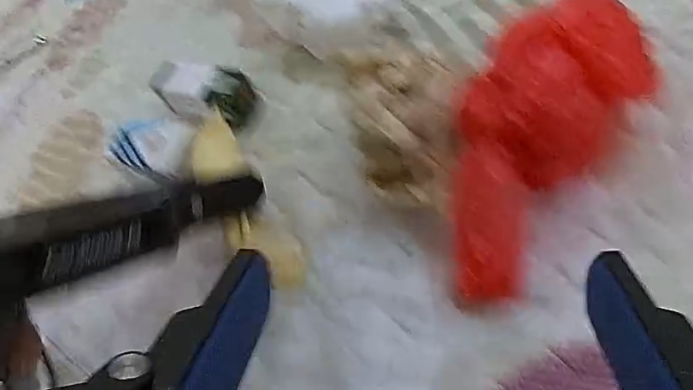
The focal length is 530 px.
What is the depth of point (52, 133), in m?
0.359
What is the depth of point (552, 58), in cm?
17.7
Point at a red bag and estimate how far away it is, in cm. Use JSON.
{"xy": [544, 115], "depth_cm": 17.5}
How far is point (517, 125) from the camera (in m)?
0.179
